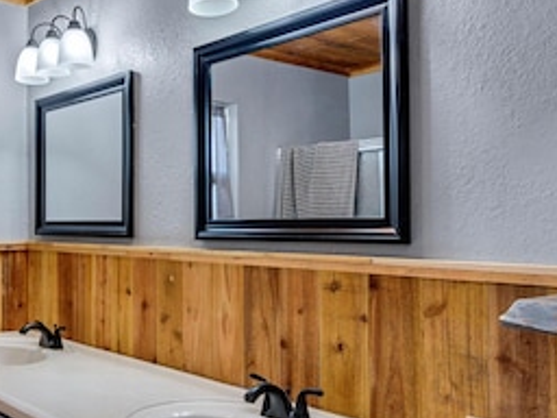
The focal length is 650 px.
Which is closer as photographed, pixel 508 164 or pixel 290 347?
pixel 508 164

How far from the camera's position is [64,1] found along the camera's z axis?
254 cm

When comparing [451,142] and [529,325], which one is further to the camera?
[451,142]

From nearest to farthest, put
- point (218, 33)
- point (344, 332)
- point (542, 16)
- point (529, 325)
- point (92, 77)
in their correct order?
point (529, 325), point (542, 16), point (344, 332), point (218, 33), point (92, 77)

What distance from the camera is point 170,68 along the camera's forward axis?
208 centimetres

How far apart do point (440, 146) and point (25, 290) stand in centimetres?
192

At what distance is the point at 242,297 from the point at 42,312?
1.17 metres

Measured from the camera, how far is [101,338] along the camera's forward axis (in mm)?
2279

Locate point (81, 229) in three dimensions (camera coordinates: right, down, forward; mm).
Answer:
(-766, 81, 2422)

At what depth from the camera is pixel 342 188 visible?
1614 millimetres

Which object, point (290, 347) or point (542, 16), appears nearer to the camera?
point (542, 16)

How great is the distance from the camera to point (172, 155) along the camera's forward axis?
2.09m

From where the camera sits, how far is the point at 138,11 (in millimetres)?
2204

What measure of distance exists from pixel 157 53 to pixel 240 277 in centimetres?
83

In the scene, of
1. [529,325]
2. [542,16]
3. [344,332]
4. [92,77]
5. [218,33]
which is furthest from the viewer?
[92,77]

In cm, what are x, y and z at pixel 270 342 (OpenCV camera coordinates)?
(-3, 35, 174)

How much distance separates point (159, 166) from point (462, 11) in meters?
1.08

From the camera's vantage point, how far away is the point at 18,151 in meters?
2.71

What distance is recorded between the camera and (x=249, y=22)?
1815 mm

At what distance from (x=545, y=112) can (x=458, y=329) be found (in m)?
0.45

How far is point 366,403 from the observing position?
60.7 inches

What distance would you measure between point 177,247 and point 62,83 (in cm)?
99

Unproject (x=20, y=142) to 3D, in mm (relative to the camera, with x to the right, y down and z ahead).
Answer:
(-1146, -294, 2725)
